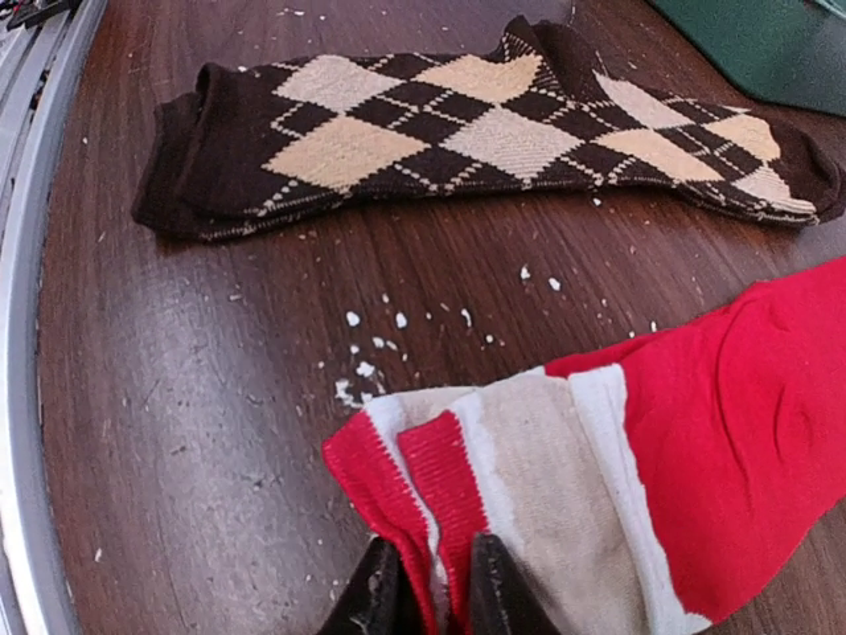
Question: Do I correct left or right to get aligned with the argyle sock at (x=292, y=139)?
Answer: That's left.

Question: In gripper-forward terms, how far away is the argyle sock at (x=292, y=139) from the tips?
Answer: Around 8.5 cm forward.

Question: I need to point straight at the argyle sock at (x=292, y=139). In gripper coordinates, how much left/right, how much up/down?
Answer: It's 4.7 cm left and 8.6 cm up.

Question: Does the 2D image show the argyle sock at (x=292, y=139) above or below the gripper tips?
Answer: The argyle sock at (x=292, y=139) appears above the gripper tips in the 2D image.

